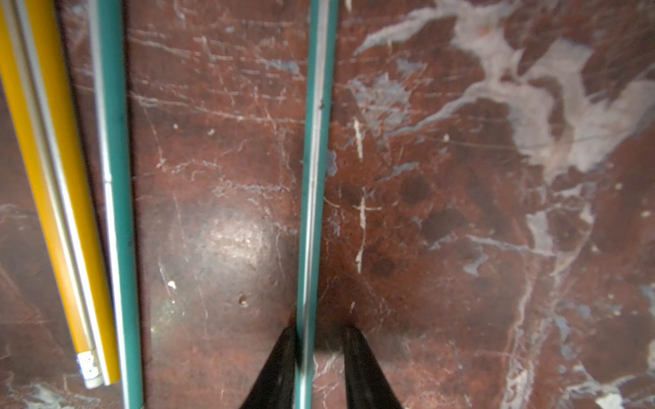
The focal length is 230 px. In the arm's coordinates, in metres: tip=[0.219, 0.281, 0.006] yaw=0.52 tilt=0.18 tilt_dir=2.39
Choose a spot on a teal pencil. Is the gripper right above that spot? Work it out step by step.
Teal pencil: at (314, 177)
Where the gripper would land: (321, 333)
Offset right in the picture ≈ -0.004 m
Offset up in the picture ≈ 0.062 m
Picture right, in the arm's axes = (cos(yaw), sin(yaw)) = (cos(0.52), sin(0.52)) = (0.868, 0.497)
Picture up, in the arm's axes = (-sin(yaw), cos(yaw)) = (-0.497, 0.868)
Move = offset right × picture right + offset up × picture up = -0.004 × (0.868, 0.497) + 0.062 × (-0.497, 0.868) = (-0.034, 0.052) m
Goal = tip + move = (0.219, 0.281) + (-0.034, 0.052) = (0.185, 0.333) m
Distance to move = √((-0.034)² + 0.052²) = 0.062 m
Lined up (within 0.02 m)? 0.062 ≥ 0.02, so no
